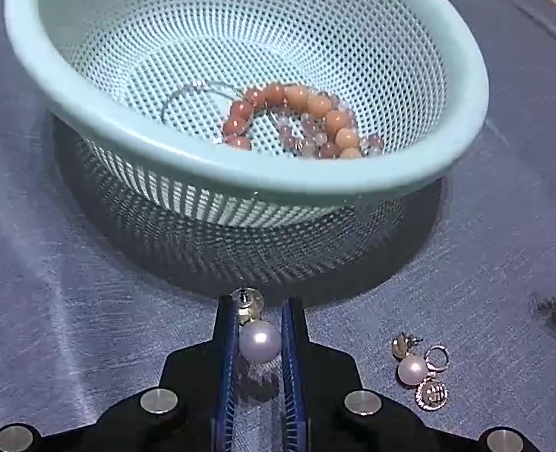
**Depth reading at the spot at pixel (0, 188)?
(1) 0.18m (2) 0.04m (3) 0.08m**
1

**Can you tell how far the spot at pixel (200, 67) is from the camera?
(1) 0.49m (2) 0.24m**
2

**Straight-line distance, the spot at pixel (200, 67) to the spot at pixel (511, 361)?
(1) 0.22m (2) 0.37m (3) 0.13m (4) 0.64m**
1

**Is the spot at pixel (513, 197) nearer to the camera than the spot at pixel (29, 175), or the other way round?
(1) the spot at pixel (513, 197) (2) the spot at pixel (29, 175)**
2

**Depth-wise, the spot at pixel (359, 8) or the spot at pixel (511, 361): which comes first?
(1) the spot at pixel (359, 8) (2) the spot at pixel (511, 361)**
2

